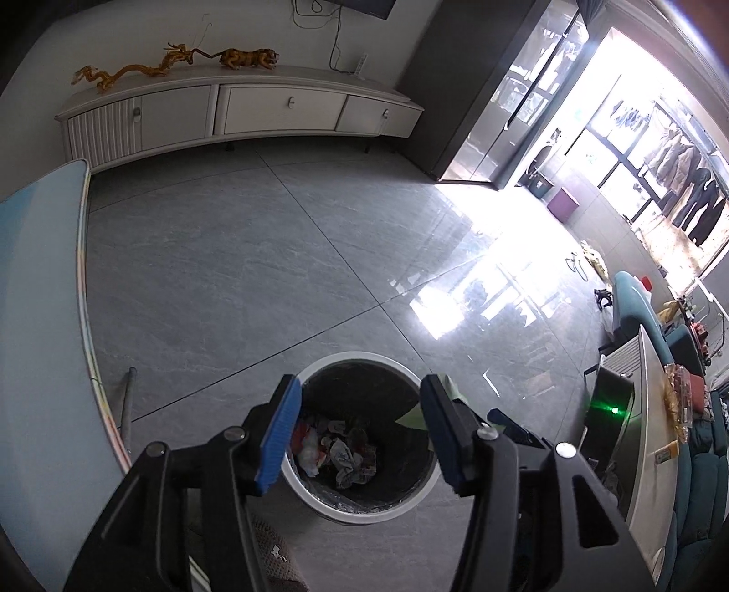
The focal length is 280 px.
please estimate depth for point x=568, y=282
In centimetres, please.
It's about 167.3 centimetres away.
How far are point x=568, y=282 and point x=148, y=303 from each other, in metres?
approx 2.384 metres
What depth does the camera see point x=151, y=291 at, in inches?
It's 23.0 inches away.
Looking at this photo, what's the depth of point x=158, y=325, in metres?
The camera is 0.550 metres from point x=158, y=325.
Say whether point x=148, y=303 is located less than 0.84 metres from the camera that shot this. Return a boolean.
true
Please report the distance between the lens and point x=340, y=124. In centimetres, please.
I'd say 117.6 centimetres.
